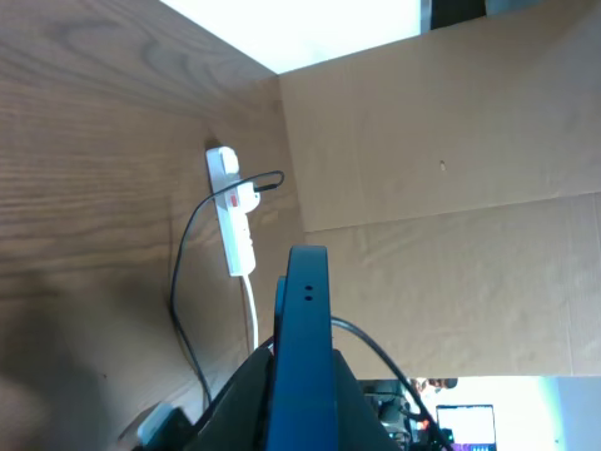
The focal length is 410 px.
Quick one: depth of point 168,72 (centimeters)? Measured from the camera, point 168,72 is 56.6cm away.
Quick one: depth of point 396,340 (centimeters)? Measured from the camera, point 396,340 is 101.1cm away.
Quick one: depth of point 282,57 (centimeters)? Measured from the camera, point 282,57 is 91.5cm away.
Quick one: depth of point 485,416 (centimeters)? Measured from the camera, point 485,416 is 292.3cm away.
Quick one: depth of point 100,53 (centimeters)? Measured from the camera, point 100,53 is 44.5cm away.
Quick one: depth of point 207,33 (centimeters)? Measured from the camera, point 207,33 is 69.6cm away.
